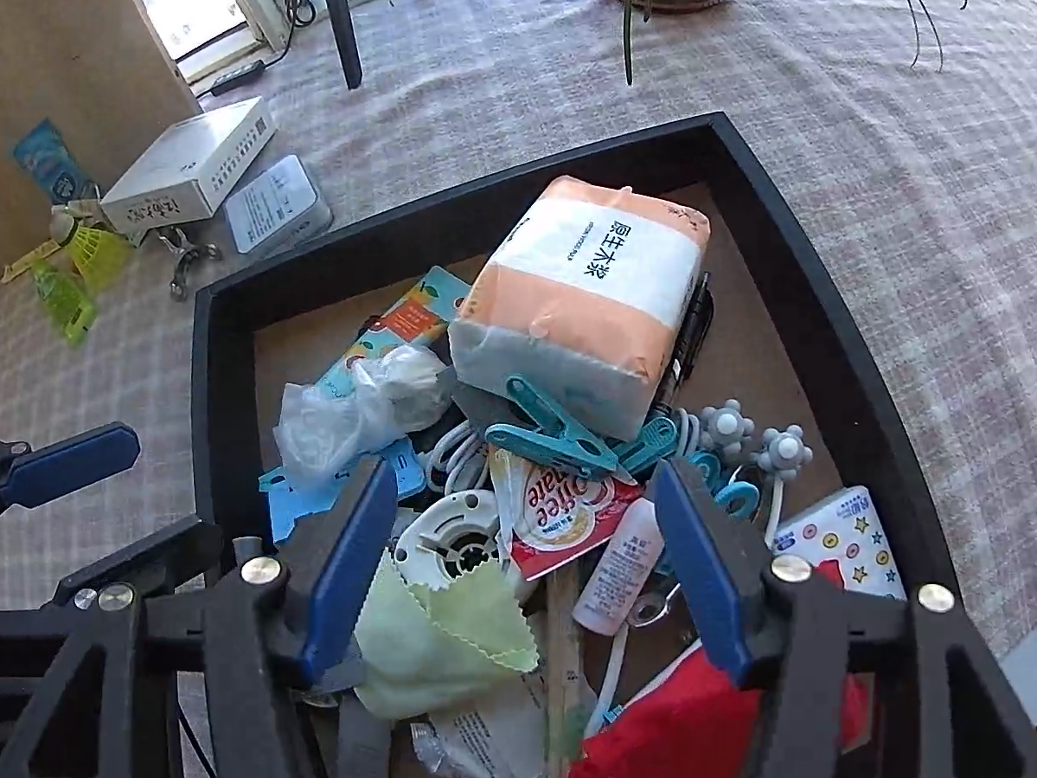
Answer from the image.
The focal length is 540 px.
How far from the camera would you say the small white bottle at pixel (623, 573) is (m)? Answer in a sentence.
In this image, the depth of the small white bottle at pixel (623, 573) is roughly 0.180 metres.
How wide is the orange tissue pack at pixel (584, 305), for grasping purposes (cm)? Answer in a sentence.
The orange tissue pack at pixel (584, 305) is approximately 8.1 centimetres in width.
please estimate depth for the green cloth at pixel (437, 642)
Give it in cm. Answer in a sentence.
Seen from the camera, the green cloth at pixel (437, 642) lies at a depth of 16.5 centimetres.
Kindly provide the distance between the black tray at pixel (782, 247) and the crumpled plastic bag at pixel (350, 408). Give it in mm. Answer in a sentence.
The Euclidean distance from the black tray at pixel (782, 247) to the crumpled plastic bag at pixel (350, 408) measures 210 millimetres.
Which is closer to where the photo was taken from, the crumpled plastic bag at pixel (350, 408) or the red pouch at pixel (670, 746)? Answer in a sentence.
In the depth comparison of the crumpled plastic bag at pixel (350, 408) and the red pouch at pixel (670, 746), the closer one is the red pouch.
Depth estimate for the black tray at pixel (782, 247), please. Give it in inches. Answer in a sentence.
The black tray at pixel (782, 247) sits 9.0 inches from the camera.
